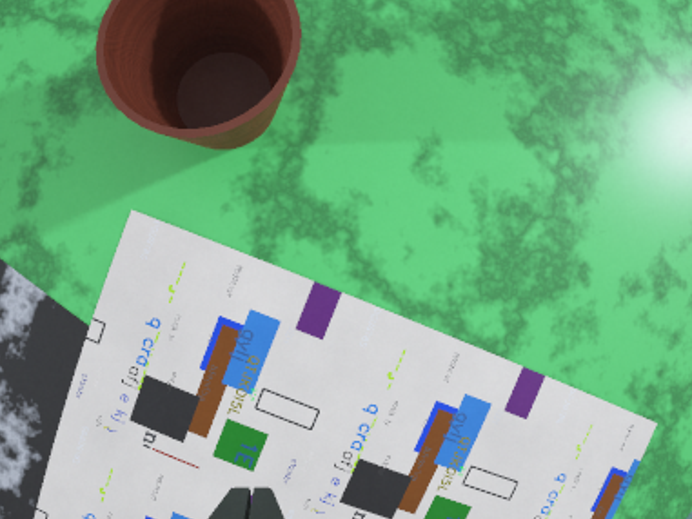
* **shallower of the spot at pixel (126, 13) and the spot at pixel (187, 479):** spot at pixel (126, 13)
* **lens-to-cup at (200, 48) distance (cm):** 25.2
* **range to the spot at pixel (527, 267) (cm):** 27.8
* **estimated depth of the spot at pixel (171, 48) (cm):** 23.6
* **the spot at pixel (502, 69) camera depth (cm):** 27.7
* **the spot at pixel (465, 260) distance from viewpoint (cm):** 27.5
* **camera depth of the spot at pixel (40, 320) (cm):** 25.8
